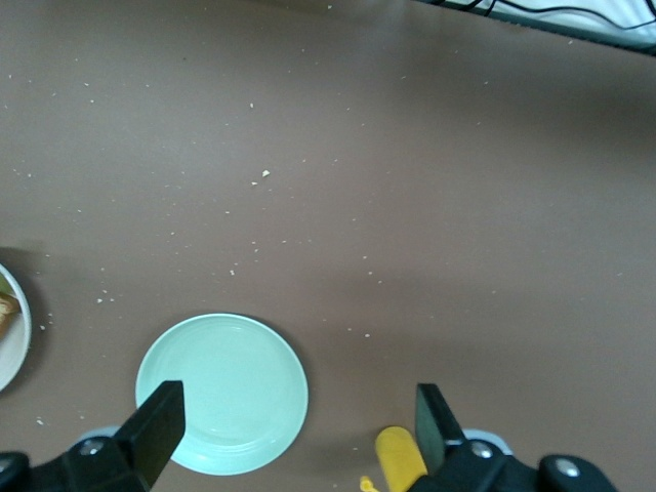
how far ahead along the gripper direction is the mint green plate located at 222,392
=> 30.5 cm
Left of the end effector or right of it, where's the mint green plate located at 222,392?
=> Left
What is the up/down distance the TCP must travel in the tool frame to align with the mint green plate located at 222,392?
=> Down: 15.3 cm
